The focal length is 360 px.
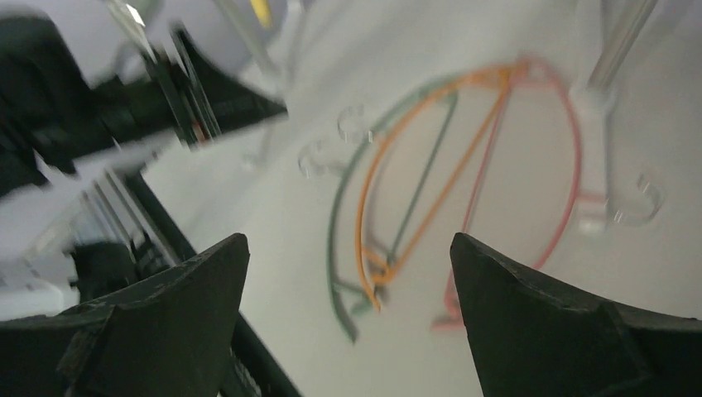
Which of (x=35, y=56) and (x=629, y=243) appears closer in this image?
(x=35, y=56)

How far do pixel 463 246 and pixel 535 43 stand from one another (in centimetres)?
53.5

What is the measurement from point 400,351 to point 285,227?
0.803 feet

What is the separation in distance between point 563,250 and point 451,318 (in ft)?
0.516

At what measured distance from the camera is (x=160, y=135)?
0.339 m

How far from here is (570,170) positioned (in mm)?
459

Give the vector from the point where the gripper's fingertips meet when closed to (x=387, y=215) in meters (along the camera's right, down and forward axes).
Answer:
(0.048, 0.007, 0.360)

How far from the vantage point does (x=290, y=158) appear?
596 millimetres

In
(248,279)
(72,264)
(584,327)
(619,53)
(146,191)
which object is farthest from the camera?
(146,191)

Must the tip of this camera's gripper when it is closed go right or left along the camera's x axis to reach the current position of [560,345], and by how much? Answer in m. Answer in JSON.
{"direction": "right", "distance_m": 0.044}

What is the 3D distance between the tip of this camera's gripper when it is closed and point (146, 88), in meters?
0.272

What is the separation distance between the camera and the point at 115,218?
66.4cm

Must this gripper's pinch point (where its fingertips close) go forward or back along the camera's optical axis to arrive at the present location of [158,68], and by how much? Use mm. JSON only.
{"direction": "forward", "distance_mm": 154}

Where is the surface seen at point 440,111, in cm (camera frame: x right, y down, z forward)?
(13.3, -13.4, 54.5)

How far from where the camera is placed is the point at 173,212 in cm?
63.2

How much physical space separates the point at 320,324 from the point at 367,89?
38.0 centimetres

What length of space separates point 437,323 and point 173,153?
0.568 meters

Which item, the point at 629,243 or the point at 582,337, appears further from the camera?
the point at 629,243

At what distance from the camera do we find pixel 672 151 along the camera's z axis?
43.1 centimetres

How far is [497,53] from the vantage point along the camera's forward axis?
0.554 metres

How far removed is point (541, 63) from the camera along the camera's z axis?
1.722 ft

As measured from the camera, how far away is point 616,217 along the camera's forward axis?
0.416 meters

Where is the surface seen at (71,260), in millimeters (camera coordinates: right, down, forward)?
(-355, 78, 444)

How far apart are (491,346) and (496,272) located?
0.92 inches

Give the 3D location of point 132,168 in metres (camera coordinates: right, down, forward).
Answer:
(-0.462, -0.063, 0.738)

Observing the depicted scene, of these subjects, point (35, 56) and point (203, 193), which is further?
point (203, 193)

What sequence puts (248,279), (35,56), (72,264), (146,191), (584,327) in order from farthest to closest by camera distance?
(146,191), (248,279), (72,264), (35,56), (584,327)
